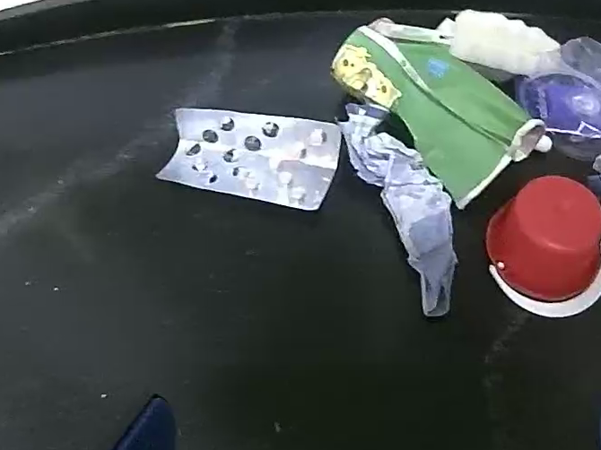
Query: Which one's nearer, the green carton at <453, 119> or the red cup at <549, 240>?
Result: The red cup.
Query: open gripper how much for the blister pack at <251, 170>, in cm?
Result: 5.4 centimeters.
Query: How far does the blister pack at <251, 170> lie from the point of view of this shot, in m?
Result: 0.335 meters.
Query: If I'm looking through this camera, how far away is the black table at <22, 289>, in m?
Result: 0.293 meters.
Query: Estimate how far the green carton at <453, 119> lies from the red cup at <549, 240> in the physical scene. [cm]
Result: 9.5 centimeters.
